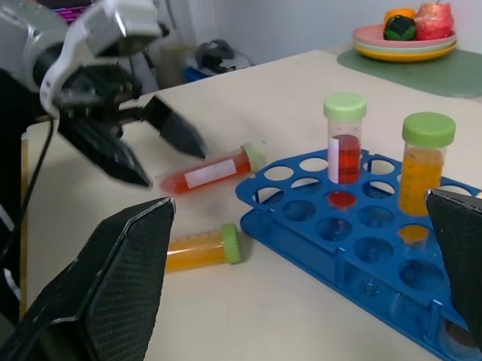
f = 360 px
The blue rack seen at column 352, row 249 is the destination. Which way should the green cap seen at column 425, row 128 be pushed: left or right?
left
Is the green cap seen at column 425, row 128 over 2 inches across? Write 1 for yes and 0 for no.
0
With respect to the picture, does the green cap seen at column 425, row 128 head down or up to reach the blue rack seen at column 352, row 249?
down
